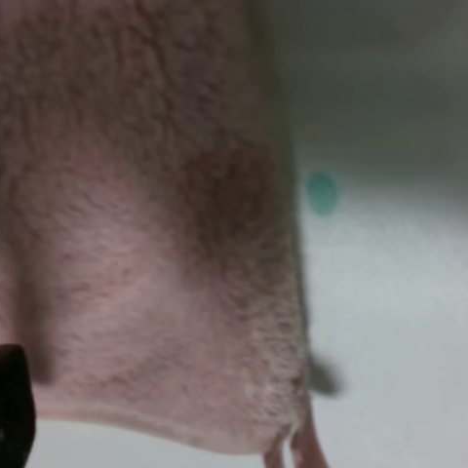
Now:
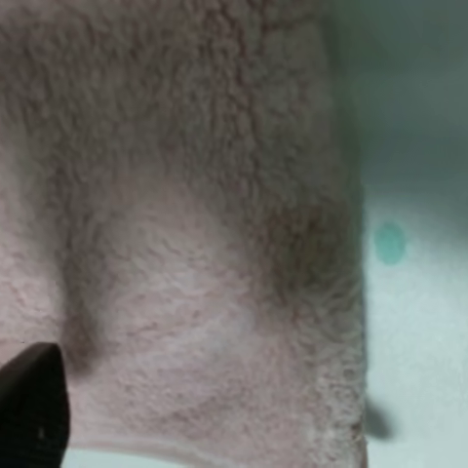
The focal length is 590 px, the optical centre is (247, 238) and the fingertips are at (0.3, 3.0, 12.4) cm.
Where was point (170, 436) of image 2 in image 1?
[110, 400]
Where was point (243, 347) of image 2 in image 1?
[174, 304]
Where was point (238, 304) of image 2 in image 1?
[165, 259]
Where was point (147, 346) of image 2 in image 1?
[80, 308]
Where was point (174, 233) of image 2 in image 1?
[94, 186]
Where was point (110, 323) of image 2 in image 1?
[37, 285]
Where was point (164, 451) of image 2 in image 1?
[106, 416]
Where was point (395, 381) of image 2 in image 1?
[337, 335]
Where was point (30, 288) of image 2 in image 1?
out of view
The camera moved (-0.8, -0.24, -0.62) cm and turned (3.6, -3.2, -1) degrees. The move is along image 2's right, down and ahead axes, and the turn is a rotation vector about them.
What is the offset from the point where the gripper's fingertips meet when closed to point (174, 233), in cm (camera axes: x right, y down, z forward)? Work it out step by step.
In image 1: (94, 186)
Lens distortion: small
Without the rotation = (94, 186) rotated by (-3.6, 3.2, 1) degrees = (130, 221)
Disparity in x = 130 - 174 = -44 px
Pixels from centre = 130 - 247 = -117 px
Depth = (focal length * move right - pixels from centre * move ahead) / disparity = (590 * (-0.8) - (-117) * (-0.62)) / (-44) = (-472 - 72.54) / (-44) = -544.54 / (-44) = 12.4 cm
Right of the camera = (x - centre x) * depth / focal length = (174 - 247) * 12.4 / 590 = -1.5 cm
Down from the camera = (y - centre y) * depth / focal length = (233 - 238) * 12.4 / 590 = -0.1 cm
From the fingertips = (right, down, depth) - fingertips = (-1.5, -0.1, 12.4) - (0.3, 3.0, 12.4) = (-1.8, -3.1, 0.0) cm
Between the fingers? no
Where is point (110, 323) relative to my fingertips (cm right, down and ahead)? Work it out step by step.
In image 1: (37, 285)
Lens distortion: small
Without the rotation = (37, 285) rotated by (-3.6, 3.2, 1) degrees = (71, 318)
Disparity in x = 71 - 110 = -39 px
Pixels from centre = 71 - 247 = -176 px
Depth = (focal length * move right - pixels from centre * move ahead) / disparity = (590 * (-0.8) - (-176) * (-0.62)) / (-39) = (-472 - 109.12) / (-39) = -581.12 / (-39) = 14.9 cm
Right of the camera = (x - centre x) * depth / focal length = (110 - 247) * 14.9 / 590 = -3.5 cm
Down from the camera = (y - centre y) * depth / focal length = (323 - 238) * 14.9 / 590 = 2.1 cm
From the fingertips = (right, down, depth) - fingertips = (-3.5, 2.1, 14.9) - (0.3, 3.0, 12.4) = (-3.8, -0.9, 2.5) cm
Between the fingers? no
